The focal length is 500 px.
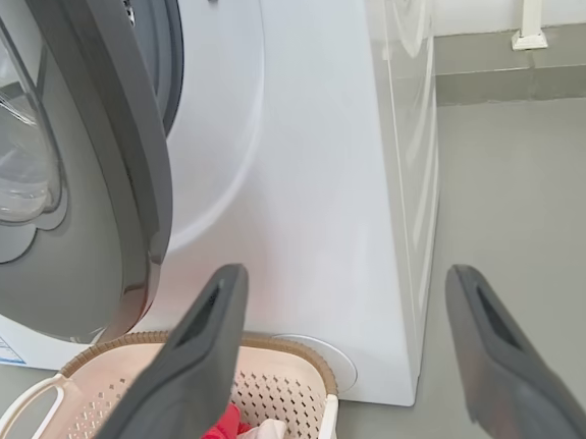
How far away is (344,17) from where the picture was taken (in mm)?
291

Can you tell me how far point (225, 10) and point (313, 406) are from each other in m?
0.365

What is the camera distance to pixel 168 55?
36.0 centimetres

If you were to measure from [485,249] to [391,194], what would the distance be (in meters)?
0.402

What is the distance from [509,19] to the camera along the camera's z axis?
3.615 ft

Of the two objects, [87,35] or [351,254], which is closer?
[87,35]

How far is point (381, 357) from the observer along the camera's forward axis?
0.485 m

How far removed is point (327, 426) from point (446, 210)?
0.496 metres

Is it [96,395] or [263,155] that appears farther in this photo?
[96,395]

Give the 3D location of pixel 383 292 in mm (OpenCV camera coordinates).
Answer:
(78, 63, 430)

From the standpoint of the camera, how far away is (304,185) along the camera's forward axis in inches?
14.94

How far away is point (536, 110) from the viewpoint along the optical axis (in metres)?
0.982

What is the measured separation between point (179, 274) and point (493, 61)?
2.842ft

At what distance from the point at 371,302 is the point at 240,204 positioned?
144mm

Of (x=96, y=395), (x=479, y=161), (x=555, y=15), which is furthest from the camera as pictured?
(x=555, y=15)

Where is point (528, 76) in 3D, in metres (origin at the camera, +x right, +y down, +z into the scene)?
(0.490, -0.297, 0.994)

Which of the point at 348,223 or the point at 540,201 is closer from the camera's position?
the point at 348,223

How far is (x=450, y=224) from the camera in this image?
2.534 feet

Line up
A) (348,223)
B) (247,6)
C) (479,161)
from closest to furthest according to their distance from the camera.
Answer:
(247,6) < (348,223) < (479,161)

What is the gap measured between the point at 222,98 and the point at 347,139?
0.327 ft

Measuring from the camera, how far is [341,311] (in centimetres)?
45.9

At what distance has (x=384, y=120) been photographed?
34.2cm

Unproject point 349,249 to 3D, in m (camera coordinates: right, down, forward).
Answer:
(0.046, 0.024, 0.407)
